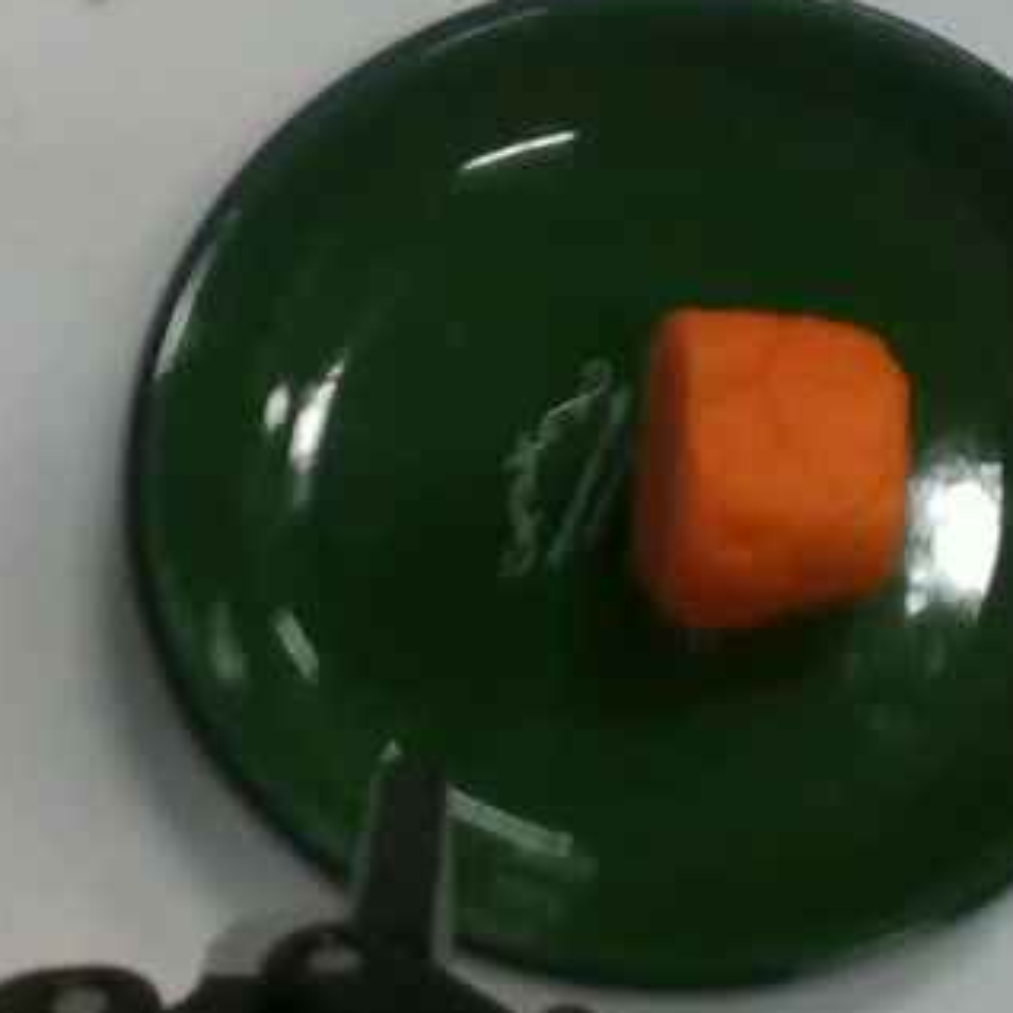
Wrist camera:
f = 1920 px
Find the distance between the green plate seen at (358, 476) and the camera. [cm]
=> Roughly 41.6 centimeters.
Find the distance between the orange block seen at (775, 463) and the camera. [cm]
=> Roughly 36.0 centimeters.
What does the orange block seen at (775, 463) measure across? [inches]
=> Roughly 2.2 inches.
